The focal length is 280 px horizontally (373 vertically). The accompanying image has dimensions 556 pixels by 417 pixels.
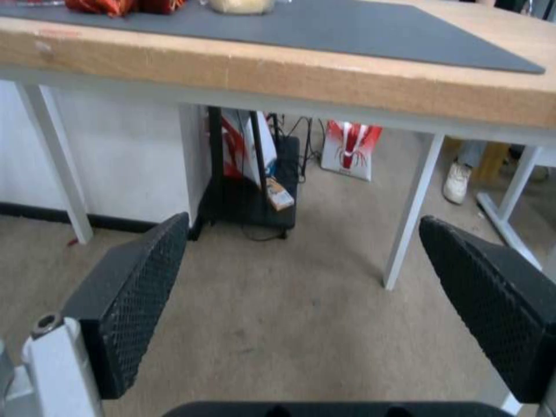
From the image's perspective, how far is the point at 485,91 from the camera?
7.66 inches

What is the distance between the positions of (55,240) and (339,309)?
113.9 cm

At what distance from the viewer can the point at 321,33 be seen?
0.947 ft

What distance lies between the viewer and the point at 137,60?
21.7 cm

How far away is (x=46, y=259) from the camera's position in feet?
3.433

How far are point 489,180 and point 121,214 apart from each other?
6.731 feet

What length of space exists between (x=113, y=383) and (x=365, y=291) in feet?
3.548

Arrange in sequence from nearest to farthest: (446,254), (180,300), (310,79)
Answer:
1. (446,254)
2. (310,79)
3. (180,300)

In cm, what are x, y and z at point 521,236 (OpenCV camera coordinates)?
(118.2, 9.5, 135.9)

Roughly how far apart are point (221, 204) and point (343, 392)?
738mm

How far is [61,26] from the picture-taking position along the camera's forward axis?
0.767 ft

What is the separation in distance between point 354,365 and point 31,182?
4.359 feet

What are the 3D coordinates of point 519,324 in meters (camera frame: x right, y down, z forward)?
(0.064, 0.023, 0.074)

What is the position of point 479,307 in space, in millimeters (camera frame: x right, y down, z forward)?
(64, 23, 89)

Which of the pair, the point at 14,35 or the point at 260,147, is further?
the point at 260,147

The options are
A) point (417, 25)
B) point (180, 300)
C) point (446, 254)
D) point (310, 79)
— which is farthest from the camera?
point (180, 300)

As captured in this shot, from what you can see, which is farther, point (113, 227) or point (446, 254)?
point (113, 227)

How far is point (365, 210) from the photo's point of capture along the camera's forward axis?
1416 millimetres

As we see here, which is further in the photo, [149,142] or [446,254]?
[149,142]

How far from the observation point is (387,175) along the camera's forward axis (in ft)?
5.503

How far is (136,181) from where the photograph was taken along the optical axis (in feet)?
3.522

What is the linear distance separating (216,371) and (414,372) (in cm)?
60.1

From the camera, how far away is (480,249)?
90 mm
